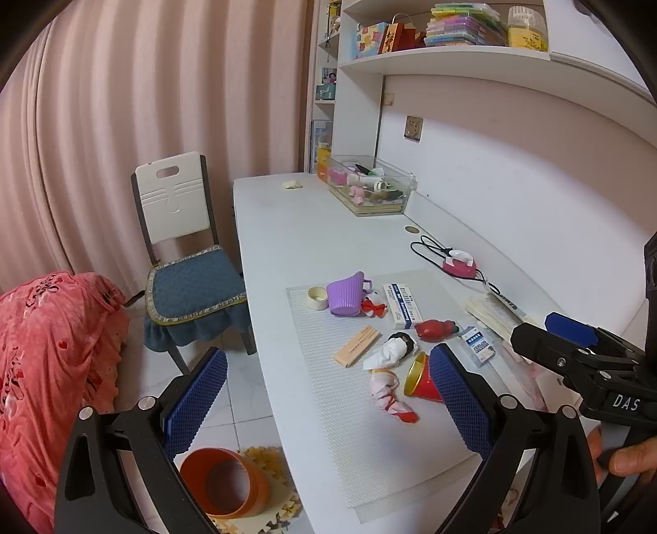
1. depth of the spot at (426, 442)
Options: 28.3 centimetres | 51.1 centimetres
28.3 centimetres
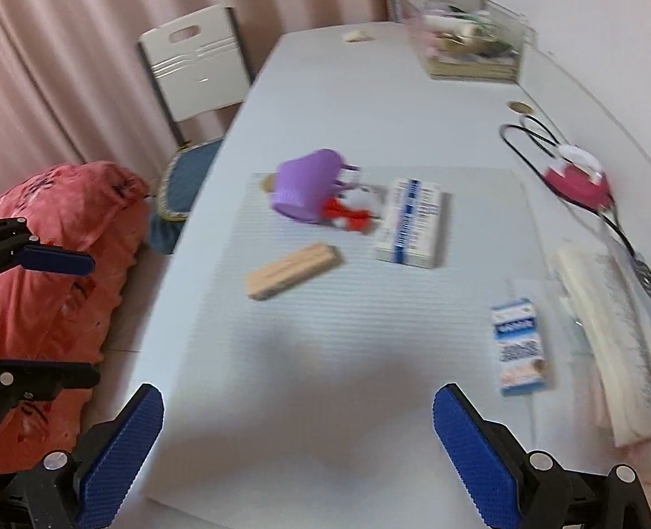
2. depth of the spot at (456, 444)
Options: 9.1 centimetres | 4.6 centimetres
9.1 centimetres
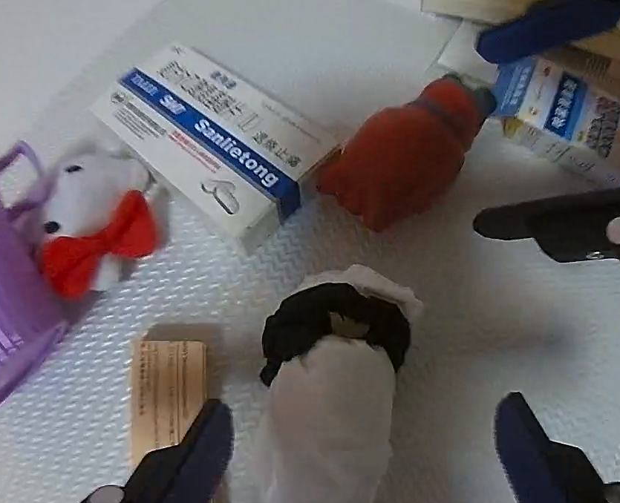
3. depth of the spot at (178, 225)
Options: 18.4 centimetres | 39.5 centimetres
18.4 centimetres
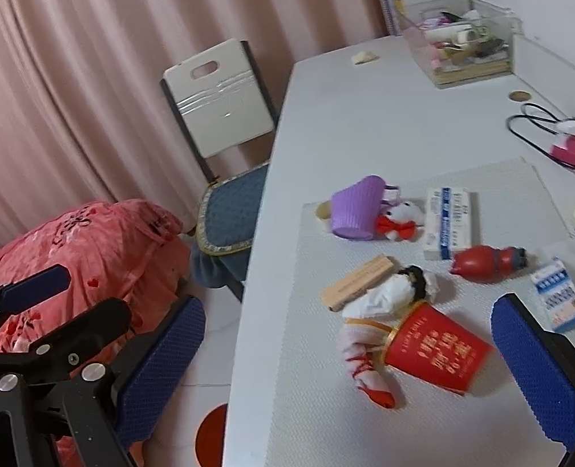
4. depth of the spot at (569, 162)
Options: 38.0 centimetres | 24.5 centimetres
38.0 centimetres
